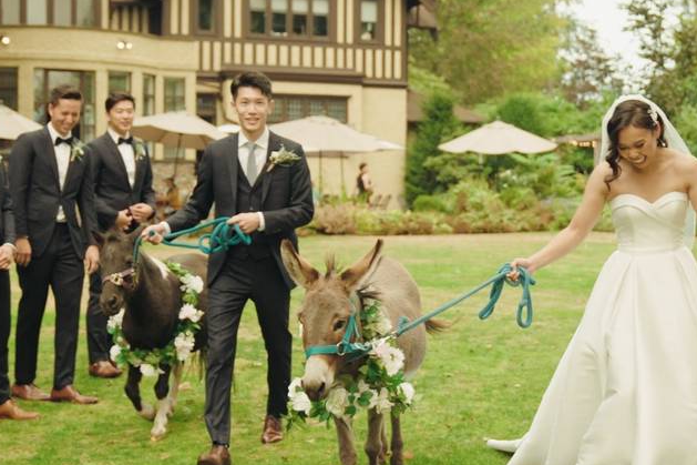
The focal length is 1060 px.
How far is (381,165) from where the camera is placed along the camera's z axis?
3928cm

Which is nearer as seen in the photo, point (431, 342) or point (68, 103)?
point (68, 103)

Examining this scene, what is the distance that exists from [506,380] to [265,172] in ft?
12.8

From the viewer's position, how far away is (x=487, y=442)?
26.2ft

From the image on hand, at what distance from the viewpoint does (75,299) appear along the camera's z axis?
9.59m

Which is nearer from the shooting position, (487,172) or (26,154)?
(26,154)

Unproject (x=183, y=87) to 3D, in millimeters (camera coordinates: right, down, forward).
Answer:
(-5569, -4896, 35488)

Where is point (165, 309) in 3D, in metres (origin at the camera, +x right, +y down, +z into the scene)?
(-1.45, 0.61, 8.42)

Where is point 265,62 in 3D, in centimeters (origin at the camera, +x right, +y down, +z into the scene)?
(-288, -588, 3650)

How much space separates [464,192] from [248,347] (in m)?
22.6

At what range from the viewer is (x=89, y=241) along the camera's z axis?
9568 millimetres

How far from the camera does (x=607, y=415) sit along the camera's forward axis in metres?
6.42

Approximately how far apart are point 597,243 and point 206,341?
1943cm

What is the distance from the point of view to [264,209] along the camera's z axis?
25.1 feet

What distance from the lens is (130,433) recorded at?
8543 millimetres

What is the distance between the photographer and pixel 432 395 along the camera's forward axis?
9.63 meters

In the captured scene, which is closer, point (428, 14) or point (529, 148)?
point (529, 148)

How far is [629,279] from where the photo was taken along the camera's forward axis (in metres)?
6.59

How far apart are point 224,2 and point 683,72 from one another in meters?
17.2

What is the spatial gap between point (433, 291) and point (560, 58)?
55.5 m

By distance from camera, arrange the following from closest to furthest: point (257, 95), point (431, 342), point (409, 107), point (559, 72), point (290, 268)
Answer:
point (290, 268)
point (257, 95)
point (431, 342)
point (409, 107)
point (559, 72)

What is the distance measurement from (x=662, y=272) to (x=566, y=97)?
71.7m

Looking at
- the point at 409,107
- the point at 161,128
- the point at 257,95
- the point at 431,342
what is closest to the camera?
the point at 257,95
